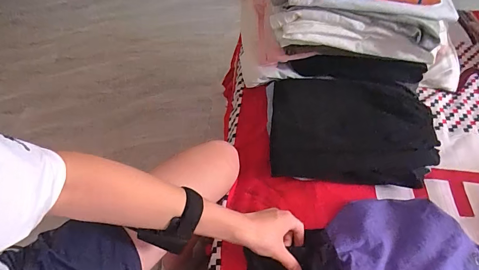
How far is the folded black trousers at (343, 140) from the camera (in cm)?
68.1
